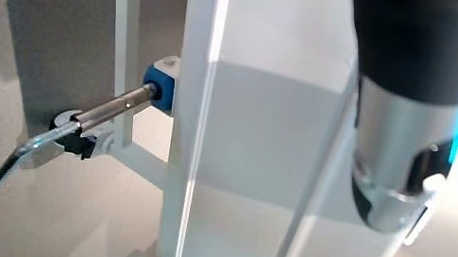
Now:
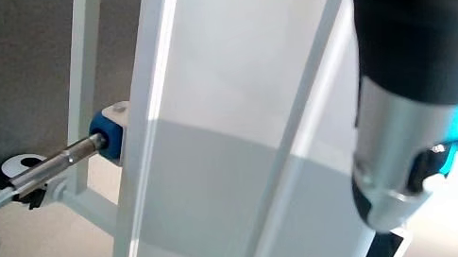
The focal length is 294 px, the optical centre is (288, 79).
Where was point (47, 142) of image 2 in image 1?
[95, 99]
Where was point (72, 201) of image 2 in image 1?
[119, 154]
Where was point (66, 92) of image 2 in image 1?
[109, 53]
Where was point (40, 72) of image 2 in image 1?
[85, 33]
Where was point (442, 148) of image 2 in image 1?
on the gripper
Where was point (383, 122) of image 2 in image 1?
on the gripper
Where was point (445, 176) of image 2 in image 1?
on the gripper
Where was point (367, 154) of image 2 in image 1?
on the gripper
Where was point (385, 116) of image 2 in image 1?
on the gripper
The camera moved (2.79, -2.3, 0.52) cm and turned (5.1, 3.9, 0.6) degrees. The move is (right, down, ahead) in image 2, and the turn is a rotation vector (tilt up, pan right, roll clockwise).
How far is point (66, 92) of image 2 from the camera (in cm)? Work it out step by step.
Same point in image 1: (109, 53)
Lens distortion: small
Without the rotation = (109, 53) rotated by (-5.1, -3.9, -0.6) degrees = (81, 81)
Shift in x = 81 - 66 = 15 px
Pixels from centre = 81 - 288 = -207 px
Depth = (focal length * move right - pixels from centre * move ahead) / shift = (294 * 2.79 - (-207) * 0.52) / 15 = (820.26 - (-107.64)) / 15 = 927.9 / 15 = 61.9 cm
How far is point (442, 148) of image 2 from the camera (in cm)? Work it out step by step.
Same point in image 1: it moves with the camera, so can't triangulate
Depth by eye ~ 7.3 cm
